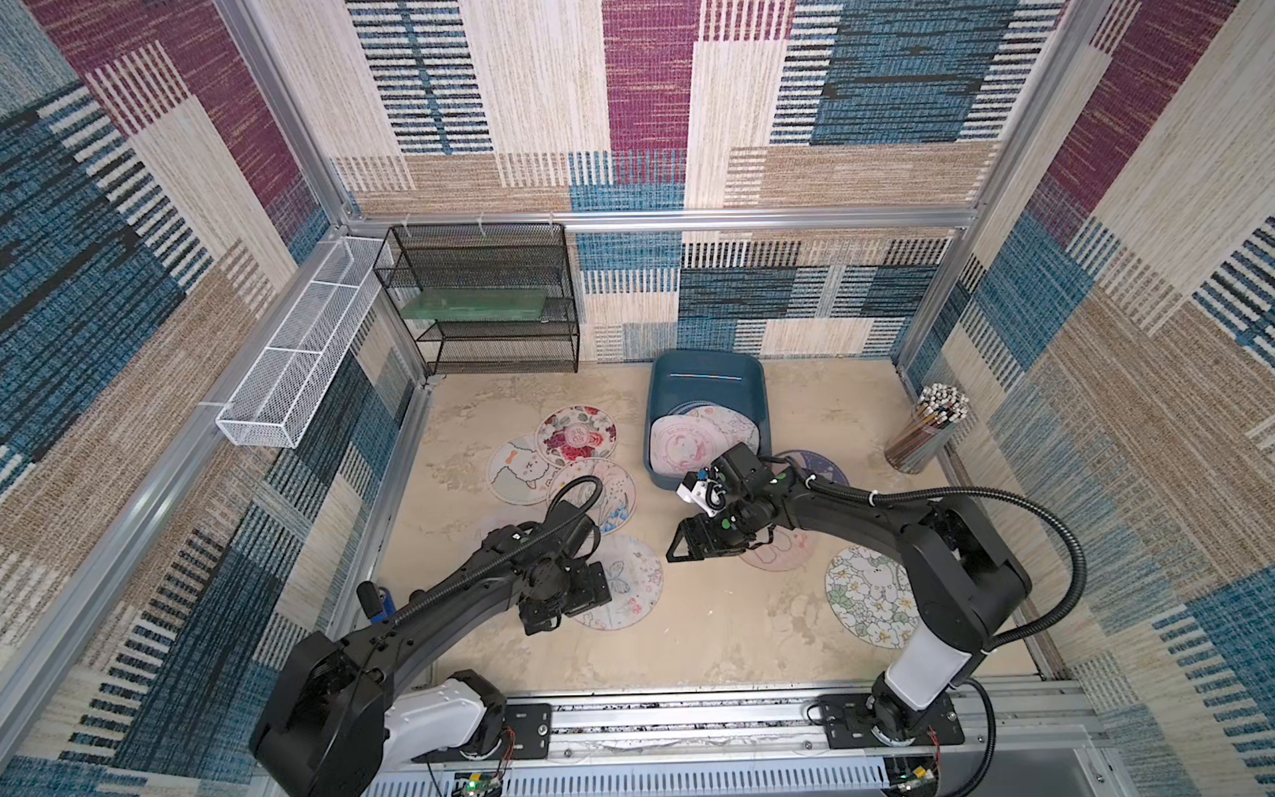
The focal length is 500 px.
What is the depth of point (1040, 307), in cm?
83.7
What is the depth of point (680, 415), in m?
1.122
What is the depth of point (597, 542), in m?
0.703
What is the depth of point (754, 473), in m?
0.749
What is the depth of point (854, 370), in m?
1.239
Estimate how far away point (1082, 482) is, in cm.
76.4
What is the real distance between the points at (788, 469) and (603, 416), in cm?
51.8
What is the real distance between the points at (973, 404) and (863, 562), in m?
0.409
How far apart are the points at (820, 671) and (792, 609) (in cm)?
10.1
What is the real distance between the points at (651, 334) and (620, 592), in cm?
59.9
